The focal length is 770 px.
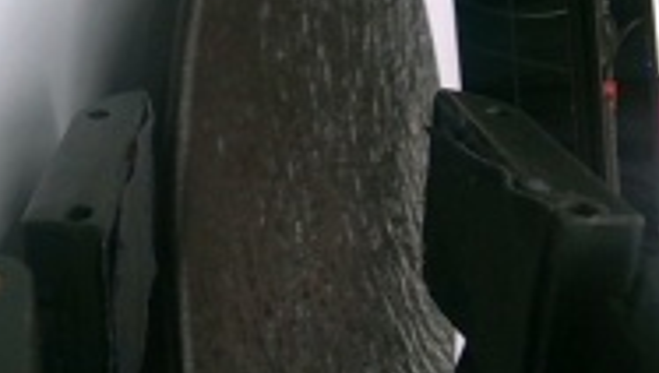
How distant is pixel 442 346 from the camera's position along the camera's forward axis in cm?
27.1

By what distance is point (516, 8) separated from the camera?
1739 mm

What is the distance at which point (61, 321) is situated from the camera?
0.228 ft

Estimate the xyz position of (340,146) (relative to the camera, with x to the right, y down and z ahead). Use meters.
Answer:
(0.002, -0.011, 0.210)

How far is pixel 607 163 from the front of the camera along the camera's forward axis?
4.125ft

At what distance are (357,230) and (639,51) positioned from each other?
62.48 inches

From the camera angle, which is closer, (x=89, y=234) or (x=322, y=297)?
(x=89, y=234)

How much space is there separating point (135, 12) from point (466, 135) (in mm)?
75

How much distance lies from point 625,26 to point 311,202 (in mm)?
1611

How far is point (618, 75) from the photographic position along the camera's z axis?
1.668 m

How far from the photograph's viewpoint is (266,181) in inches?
6.60

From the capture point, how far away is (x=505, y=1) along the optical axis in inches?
68.53

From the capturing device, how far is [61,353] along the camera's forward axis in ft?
0.231

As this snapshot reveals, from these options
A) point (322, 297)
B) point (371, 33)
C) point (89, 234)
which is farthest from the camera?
point (371, 33)

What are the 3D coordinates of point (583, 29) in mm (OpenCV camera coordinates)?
(379, -240, 1200)

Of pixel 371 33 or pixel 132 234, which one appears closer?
pixel 132 234

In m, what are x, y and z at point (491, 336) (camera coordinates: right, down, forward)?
(0.017, 0.016, 0.087)

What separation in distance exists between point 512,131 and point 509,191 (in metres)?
0.013

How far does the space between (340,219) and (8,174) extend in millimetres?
113

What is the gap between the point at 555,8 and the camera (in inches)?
67.79

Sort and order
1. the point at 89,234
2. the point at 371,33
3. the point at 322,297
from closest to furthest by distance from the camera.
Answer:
the point at 89,234 → the point at 322,297 → the point at 371,33

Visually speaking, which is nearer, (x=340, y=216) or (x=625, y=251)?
(x=625, y=251)

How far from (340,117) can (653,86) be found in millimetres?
1600
